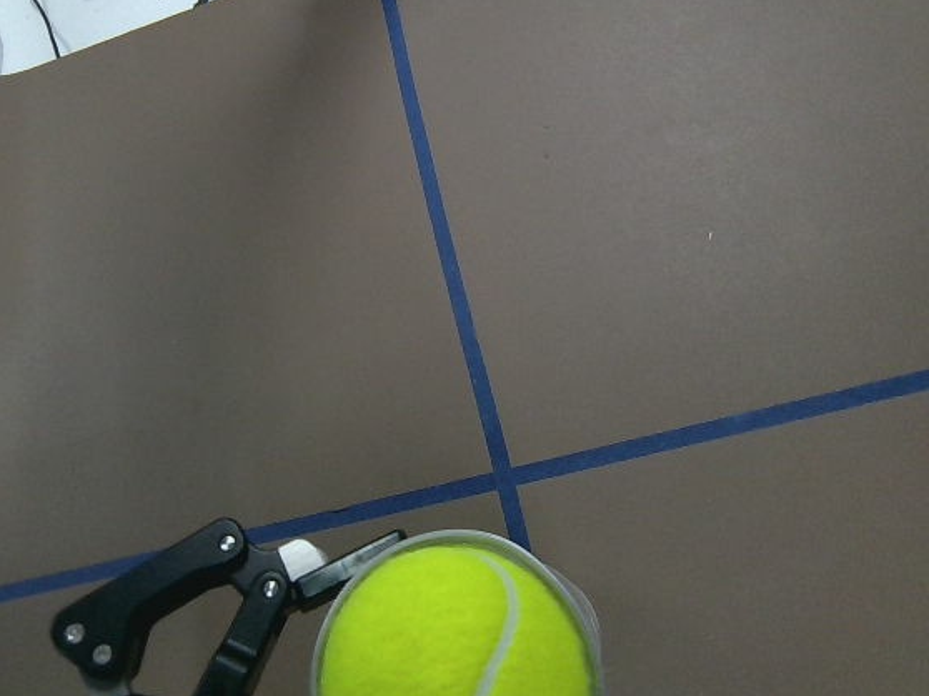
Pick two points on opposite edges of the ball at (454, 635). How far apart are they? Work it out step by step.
Real size ≈ 6.8 cm
Opposite edges: (320, 635), (596, 635)
Apparent size = 596 - 320 = 276 px
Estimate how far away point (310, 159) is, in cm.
51.7
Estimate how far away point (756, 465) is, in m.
0.39
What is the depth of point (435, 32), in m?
0.52
